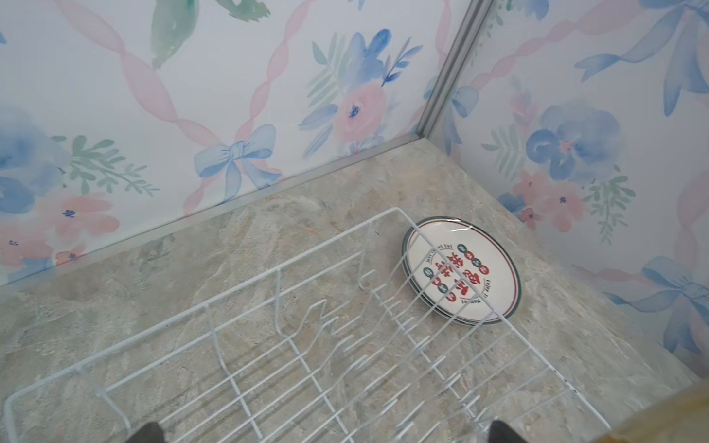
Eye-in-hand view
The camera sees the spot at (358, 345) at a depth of 17.6in.
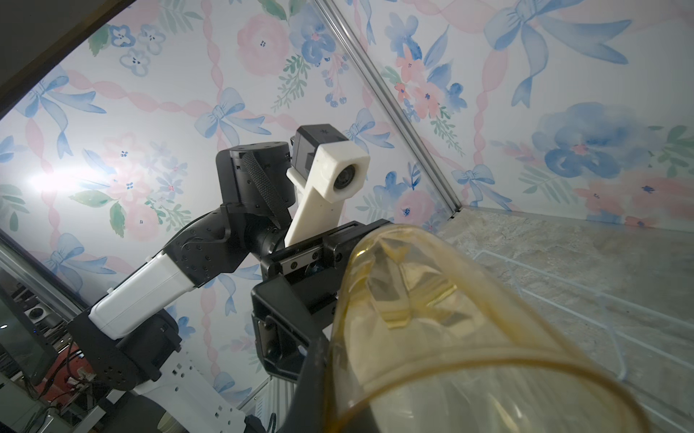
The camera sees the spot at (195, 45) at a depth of 24.3in.
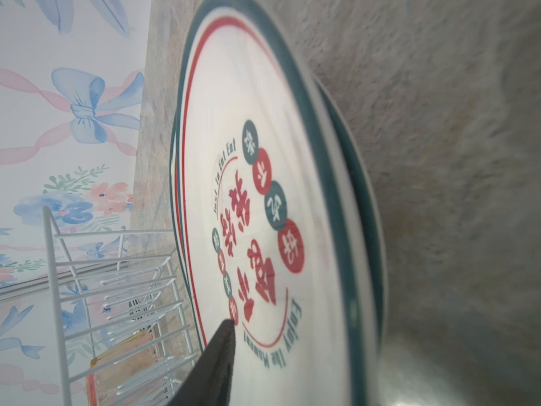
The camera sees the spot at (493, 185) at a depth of 2.4in.
